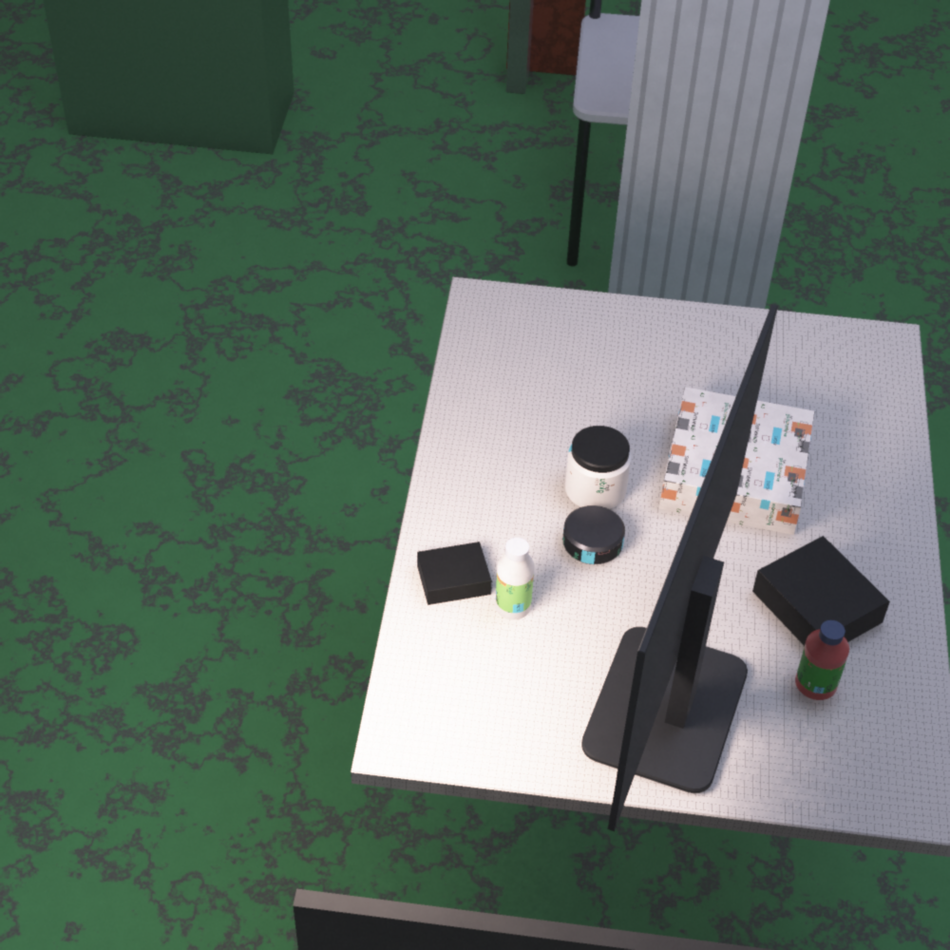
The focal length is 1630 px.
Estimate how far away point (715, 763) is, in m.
2.03
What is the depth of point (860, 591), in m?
2.17
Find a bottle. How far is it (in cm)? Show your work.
Location: (823, 661)
Edge pixels: (803, 653), (844, 666)
Apparent size = √((844 - 803)² + (666 - 653)²) = 43 px
Actual size ≈ 5.3 cm
Distance = focal length × actual size / apparent size = 1630 × 5.3 / 43 = 200.9 cm
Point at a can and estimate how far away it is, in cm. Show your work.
Location: (594, 534)
Edge pixels: (563, 534), (624, 534)
Apparent size = 624 - 563 = 61 px
Actual size ≈ 8.4 cm
Distance = focal length × actual size / apparent size = 1630 × 8.4 / 61 = 224.5 cm
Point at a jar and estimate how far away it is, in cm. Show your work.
Location: (598, 467)
Edge pixels: (594, 505), (602, 425)
Apparent size = √((602 - 594)² + (505 - 425)²) = 80 px
Actual size ≈ 11.2 cm
Distance = focal length × actual size / apparent size = 1630 × 11.2 / 80 = 228.2 cm
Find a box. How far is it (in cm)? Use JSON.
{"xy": [764, 465], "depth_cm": 230.3}
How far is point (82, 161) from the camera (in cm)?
427.2
